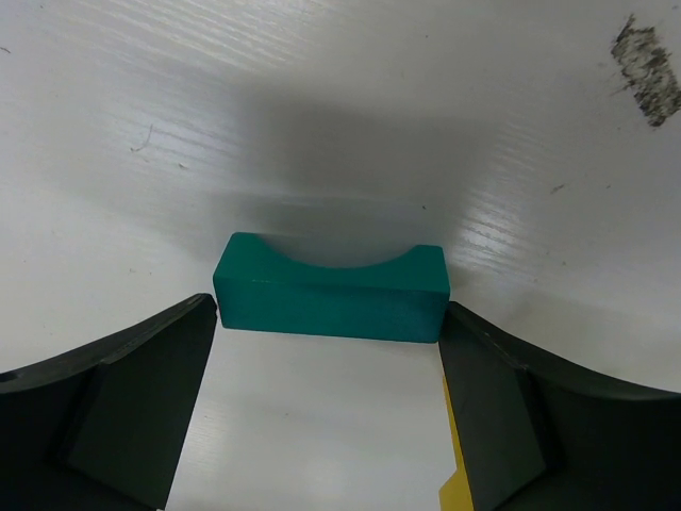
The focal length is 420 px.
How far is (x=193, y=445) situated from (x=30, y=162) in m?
0.183

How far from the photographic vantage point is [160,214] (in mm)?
148

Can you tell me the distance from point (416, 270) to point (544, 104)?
6.1 centimetres

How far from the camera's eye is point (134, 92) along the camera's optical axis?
121 millimetres

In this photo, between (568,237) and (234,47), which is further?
(568,237)

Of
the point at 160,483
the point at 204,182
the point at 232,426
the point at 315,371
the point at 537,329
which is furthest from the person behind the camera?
the point at 232,426

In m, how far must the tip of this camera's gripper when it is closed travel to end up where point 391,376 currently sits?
0.066

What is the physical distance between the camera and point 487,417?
0.099 m

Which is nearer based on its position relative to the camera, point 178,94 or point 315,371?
point 178,94

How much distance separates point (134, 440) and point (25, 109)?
106 millimetres

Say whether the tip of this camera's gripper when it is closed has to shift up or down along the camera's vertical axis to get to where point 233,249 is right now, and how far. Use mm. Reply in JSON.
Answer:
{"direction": "up", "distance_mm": 20}

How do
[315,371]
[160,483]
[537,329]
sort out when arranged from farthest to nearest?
[315,371] → [537,329] → [160,483]

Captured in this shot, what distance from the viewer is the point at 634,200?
0.131 m

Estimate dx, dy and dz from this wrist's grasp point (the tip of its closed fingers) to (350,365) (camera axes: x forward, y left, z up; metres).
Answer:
(0.042, -0.011, -0.032)

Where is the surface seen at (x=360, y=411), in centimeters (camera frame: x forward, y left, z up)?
(21.4, -1.0, -7.8)

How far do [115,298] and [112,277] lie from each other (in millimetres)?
12

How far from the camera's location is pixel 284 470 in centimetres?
26.0

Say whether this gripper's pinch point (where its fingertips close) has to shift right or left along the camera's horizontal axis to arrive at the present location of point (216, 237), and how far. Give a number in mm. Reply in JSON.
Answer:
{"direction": "left", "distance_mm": 39}

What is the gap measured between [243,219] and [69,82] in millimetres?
64

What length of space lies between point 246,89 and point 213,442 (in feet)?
0.677

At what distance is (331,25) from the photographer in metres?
0.107

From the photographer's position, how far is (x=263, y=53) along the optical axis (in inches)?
4.42

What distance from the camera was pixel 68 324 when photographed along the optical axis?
0.188 m

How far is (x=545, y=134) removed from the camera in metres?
0.120

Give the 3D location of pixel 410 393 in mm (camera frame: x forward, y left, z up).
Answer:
(202, -34, -65)

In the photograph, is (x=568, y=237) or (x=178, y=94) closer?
(x=178, y=94)

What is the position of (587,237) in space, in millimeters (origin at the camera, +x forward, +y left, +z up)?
(141, -84, 7)
